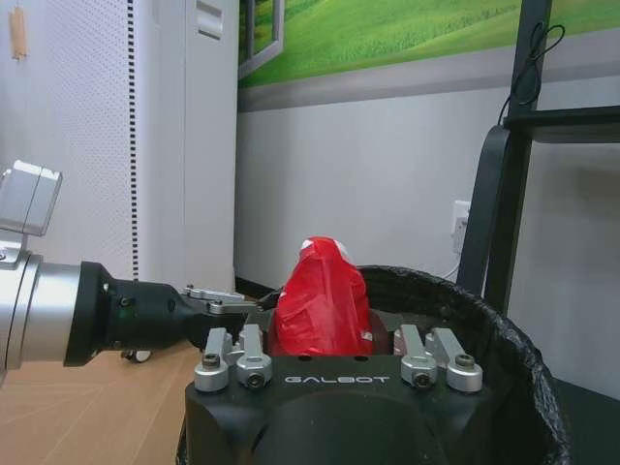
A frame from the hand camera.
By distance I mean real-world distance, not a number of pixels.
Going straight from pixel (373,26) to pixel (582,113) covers 673 millimeters.
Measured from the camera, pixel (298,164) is 1238 millimeters away.
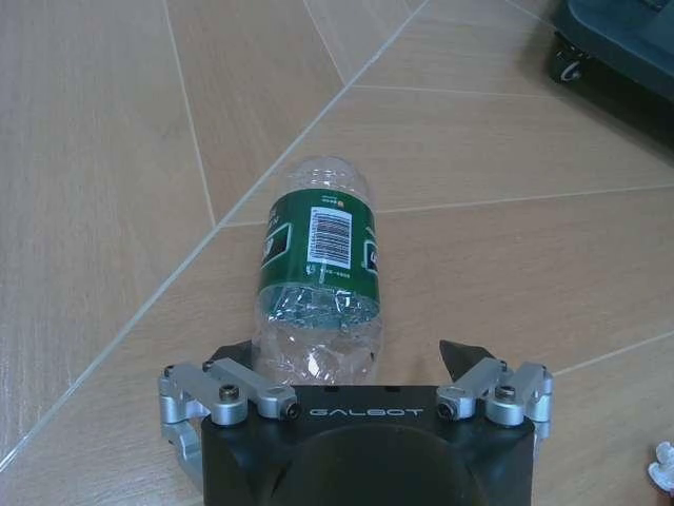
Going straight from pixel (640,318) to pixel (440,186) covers 187 millimeters.
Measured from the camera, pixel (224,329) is 216 millimeters away.
